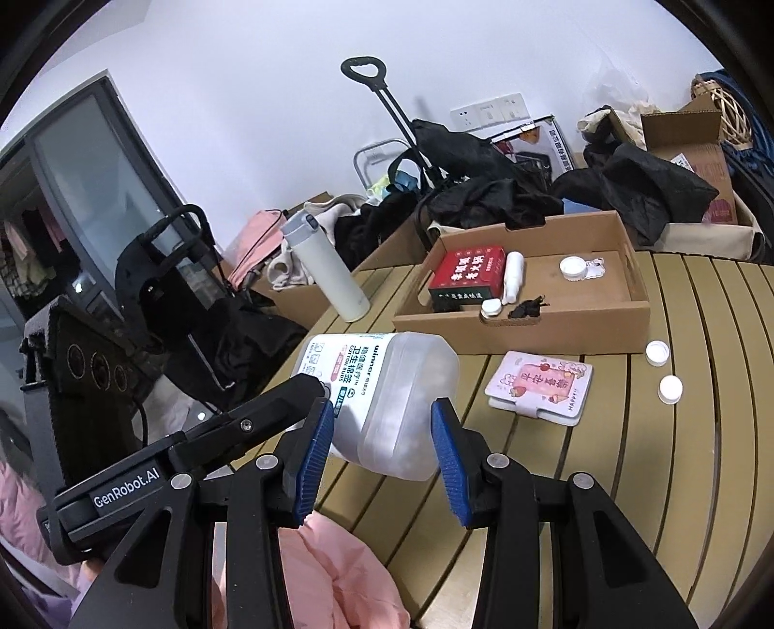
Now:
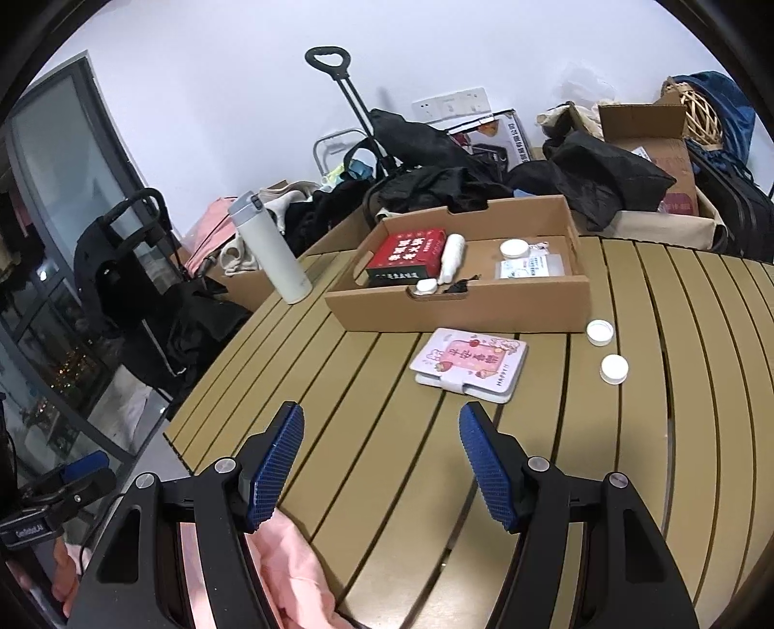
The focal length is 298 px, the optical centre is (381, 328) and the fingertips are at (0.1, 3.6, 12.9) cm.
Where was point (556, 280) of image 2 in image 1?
[621, 306]
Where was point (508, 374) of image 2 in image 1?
[578, 398]
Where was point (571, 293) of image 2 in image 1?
[634, 318]
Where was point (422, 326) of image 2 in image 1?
[491, 349]
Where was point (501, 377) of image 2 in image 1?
[572, 402]
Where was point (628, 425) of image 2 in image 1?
[680, 445]
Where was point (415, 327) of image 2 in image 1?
[484, 350]
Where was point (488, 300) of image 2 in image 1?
[558, 325]
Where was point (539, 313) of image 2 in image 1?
[604, 337]
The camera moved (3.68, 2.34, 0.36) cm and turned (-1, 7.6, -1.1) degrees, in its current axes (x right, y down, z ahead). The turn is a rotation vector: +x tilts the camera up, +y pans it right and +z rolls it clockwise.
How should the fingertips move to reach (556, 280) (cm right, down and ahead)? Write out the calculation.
Match in image 1: (621, 306)
Lens distortion: too large to triangulate
Estimated depth: about 23.6 cm
Right of the camera: about 15.9 cm
Down from the camera: about -4.4 cm
Offset = (right, down, depth) - fingertips = (15.9, -4.4, 23.6) - (0.1, 3.6, 12.9) = (15.8, -8.0, 10.7) cm
Between the fingers? no
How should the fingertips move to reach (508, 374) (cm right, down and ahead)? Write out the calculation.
Match in image 1: (578, 398)
Lens distortion: too large to triangulate
Estimated depth: about 24.8 cm
Right of the camera: about 11.4 cm
Down from the camera: about 4.1 cm
Offset = (right, down, depth) - fingertips = (11.4, 4.1, 24.8) - (0.1, 3.6, 12.9) = (11.3, 0.5, 11.9) cm
Between the fingers? no
